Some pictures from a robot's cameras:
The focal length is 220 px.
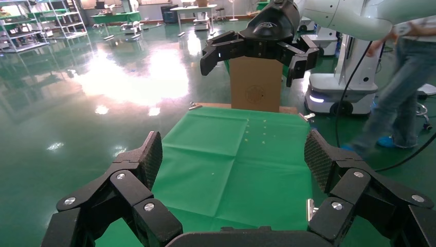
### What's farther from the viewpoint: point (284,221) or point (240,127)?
It's point (240,127).

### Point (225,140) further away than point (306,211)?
Yes

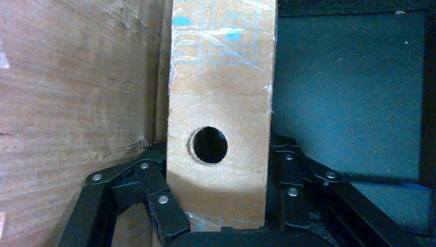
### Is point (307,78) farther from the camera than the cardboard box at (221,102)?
Yes

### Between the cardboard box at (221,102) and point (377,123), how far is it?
Looks like 15.0 cm.

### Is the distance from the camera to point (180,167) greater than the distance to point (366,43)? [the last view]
No

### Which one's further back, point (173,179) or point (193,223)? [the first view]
That's point (173,179).

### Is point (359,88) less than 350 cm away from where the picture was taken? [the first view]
Yes

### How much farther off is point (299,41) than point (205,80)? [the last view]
About 7.7 cm further away.

